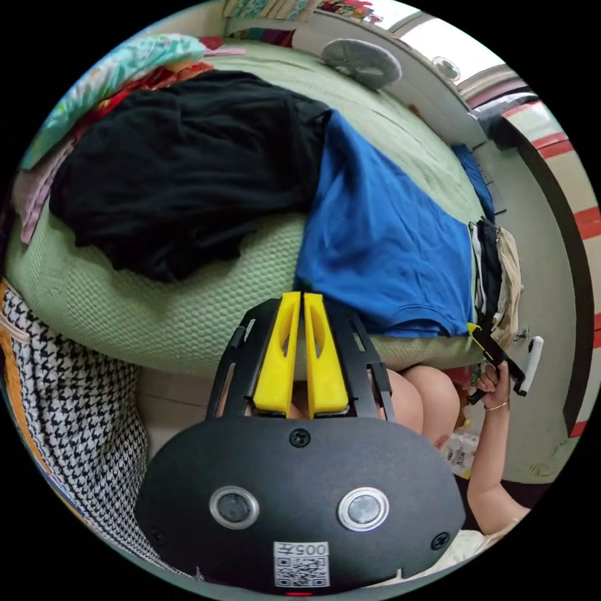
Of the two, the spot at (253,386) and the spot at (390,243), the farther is the spot at (390,243).
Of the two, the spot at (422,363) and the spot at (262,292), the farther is the spot at (422,363).
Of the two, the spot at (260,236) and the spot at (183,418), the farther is the spot at (183,418).
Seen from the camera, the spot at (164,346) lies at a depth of 7 in.
